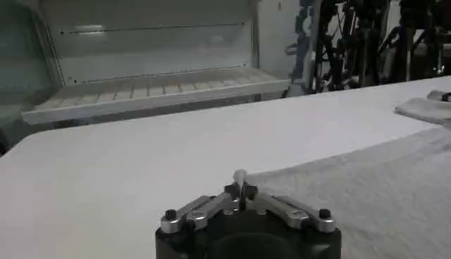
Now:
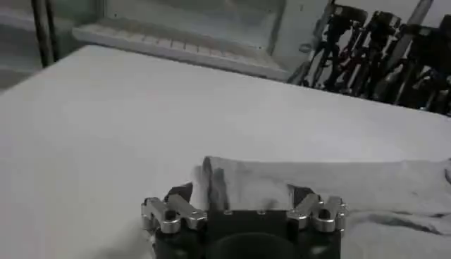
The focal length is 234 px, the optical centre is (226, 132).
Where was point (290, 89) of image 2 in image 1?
[324, 101]
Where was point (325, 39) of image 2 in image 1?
[309, 34]
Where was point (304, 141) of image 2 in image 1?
[441, 190]
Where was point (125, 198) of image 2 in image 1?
out of view
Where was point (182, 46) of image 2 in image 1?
[161, 91]
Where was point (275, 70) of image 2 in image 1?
[274, 83]
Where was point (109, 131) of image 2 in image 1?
out of view
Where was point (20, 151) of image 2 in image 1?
out of view
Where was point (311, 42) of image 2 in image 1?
[296, 41]
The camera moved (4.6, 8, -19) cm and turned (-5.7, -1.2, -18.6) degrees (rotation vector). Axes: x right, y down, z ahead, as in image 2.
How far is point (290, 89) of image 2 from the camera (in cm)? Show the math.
In image 1: (324, 101)
Lens distortion: small
Without the rotation = (324, 101) rotated by (5.7, 1.2, 18.6) degrees = (340, 112)
Parallax in x = 340 - 290 = 50 px
Pixels from centre = 340 - 226 = 114 px
Depth = (focal length * move right - pixels from centre * move ahead) / parallax = (234 * 4.6 - 114 * (-19)) / 50 = (1076.4 - (-2166)) / 50 = 3242.4 / 50 = 64.8 cm
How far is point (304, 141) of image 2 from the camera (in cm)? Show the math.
In image 1: (441, 190)
Lens distortion: small
Without the rotation = (441, 190) rotated by (5.7, 1.2, 18.6) degrees = (417, 232)
Parallax in x = 417 - 304 = 113 px
Pixels from centre = 417 - 226 = 191 px
Depth = (focal length * move right - pixels from centre * move ahead) / parallax = (234 * 4.6 - 191 * (-19)) / 113 = (1076.4 - (-3629)) / 113 = 4705.4 / 113 = 41.6 cm
